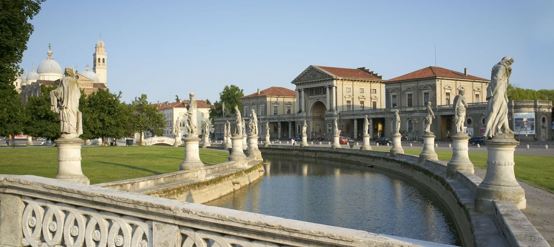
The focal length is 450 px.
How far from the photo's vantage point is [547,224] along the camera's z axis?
835 centimetres

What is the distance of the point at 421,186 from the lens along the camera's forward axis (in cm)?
2277

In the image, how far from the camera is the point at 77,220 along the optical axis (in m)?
5.04

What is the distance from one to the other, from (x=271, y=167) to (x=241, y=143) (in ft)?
33.4

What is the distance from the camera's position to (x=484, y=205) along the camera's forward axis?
32.6ft

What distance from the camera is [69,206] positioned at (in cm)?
511

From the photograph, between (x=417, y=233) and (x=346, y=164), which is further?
(x=346, y=164)

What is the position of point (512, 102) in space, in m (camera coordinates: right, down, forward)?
(27.83, -2.53, 53.56)

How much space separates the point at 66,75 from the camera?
35.3 ft

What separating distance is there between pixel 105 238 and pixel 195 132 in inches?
554

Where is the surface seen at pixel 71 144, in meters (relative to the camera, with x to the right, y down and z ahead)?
(-4.89, 0.50, 10.79)

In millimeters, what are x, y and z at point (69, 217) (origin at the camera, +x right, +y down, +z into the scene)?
(-2314, 1055, 5070)

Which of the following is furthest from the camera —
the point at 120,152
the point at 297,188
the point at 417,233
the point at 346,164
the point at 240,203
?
the point at 346,164

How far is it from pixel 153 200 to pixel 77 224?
3.71ft

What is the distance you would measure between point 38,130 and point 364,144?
106ft

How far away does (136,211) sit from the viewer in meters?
4.63

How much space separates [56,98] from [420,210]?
12.9 metres

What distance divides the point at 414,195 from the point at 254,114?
18.7 meters

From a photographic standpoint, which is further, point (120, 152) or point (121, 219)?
point (120, 152)

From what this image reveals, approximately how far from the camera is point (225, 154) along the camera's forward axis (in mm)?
38438

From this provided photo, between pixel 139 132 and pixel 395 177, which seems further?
pixel 139 132

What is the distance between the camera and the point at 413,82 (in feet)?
229

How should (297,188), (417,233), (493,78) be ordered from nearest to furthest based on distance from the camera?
(493,78)
(417,233)
(297,188)
